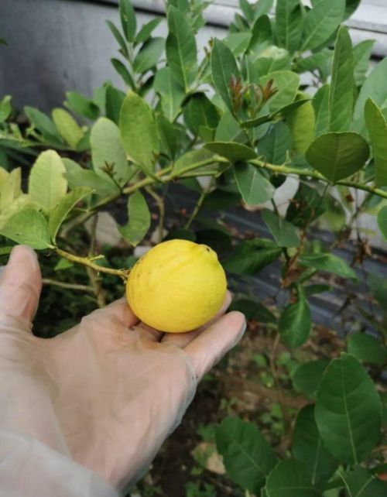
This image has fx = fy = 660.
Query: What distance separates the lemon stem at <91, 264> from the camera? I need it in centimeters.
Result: Roughly 41.8 cm
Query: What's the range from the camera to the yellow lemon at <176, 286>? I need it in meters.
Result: Roughly 0.427 m
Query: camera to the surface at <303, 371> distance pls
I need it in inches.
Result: Roughly 22.9 in
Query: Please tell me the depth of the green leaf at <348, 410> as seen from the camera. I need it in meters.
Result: Roughly 0.431 m
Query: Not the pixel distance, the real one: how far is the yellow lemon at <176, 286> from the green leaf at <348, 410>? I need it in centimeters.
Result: Roughly 13.8 cm
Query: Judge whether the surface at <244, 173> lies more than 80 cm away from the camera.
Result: No
